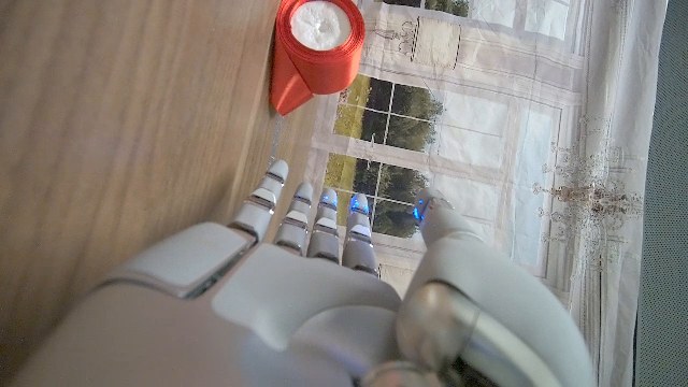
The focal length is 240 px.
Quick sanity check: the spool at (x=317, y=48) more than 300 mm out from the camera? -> No.
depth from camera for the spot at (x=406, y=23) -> Around 60.4 cm.
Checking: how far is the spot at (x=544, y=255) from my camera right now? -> Around 57.7 cm.
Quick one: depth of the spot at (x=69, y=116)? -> Around 7.9 cm.
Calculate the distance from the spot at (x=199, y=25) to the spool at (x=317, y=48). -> Around 12.1 cm.
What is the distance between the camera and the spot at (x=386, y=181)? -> Around 56.8 cm.
